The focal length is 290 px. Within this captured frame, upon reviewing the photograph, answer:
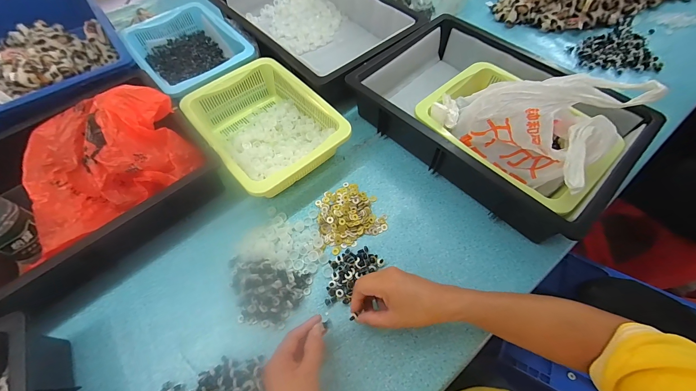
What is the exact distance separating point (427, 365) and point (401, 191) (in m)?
0.271

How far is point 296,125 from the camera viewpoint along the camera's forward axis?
1.917 feet

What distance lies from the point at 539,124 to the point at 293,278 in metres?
0.399

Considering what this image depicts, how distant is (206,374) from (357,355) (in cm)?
19.7

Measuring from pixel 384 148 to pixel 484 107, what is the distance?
198mm

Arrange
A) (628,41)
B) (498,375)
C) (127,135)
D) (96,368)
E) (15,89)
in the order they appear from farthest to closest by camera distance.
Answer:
(628,41), (15,89), (498,375), (127,135), (96,368)

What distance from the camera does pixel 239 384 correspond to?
0.372 meters

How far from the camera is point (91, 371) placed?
1.268 ft

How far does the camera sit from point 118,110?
1.493ft

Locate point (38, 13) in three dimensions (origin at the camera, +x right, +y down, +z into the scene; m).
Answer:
(-0.811, -0.478, 0.771)

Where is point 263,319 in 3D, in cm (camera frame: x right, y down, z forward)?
(-12.0, 17.5, 41.5)

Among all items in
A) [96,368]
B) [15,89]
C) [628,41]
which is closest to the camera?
[96,368]

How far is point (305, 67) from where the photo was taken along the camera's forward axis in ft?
1.867

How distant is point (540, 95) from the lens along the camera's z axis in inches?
15.58

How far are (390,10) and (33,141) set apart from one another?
71.7cm

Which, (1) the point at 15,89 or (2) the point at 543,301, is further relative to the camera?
(1) the point at 15,89

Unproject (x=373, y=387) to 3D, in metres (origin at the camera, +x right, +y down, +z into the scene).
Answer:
(0.033, 0.246, 0.376)

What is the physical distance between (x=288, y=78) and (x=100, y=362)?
0.538 meters

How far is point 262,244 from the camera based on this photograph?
1.532 ft

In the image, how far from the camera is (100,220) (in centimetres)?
44.1

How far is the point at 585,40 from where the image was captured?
727 mm

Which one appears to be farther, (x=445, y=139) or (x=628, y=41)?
(x=628, y=41)

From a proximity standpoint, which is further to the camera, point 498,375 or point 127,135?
point 498,375
